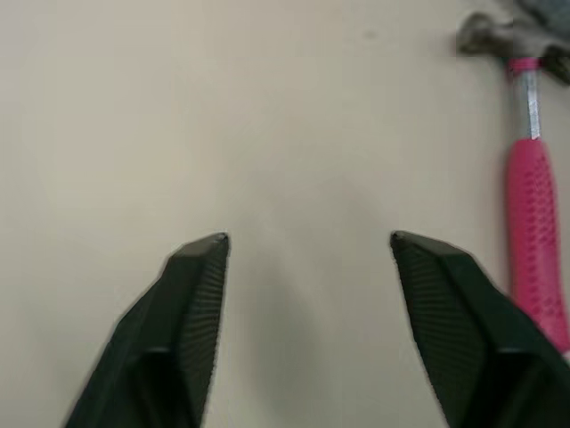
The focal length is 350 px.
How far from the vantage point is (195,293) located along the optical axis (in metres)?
0.067

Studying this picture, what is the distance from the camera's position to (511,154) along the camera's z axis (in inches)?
6.79

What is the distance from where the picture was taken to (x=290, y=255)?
0.474ft

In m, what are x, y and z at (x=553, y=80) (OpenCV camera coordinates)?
(0.156, -0.078, 0.196)

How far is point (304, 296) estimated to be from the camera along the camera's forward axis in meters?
0.137

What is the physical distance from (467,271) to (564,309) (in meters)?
0.113

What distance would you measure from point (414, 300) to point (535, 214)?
4.25 inches

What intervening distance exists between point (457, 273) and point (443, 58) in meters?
0.172

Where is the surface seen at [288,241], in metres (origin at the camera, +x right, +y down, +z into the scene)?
(0.003, 0.010, 0.147)

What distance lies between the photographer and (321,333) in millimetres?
128

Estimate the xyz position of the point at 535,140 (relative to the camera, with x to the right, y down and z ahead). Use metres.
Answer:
(0.125, -0.037, 0.168)

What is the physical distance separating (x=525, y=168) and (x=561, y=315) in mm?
68

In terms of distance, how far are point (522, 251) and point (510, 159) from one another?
4.8 centimetres

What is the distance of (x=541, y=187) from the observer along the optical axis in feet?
0.520

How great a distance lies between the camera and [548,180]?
160 millimetres

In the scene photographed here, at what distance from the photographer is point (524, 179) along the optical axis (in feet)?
0.536

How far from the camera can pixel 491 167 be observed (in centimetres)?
17.6

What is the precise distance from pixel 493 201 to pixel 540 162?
2.7 cm
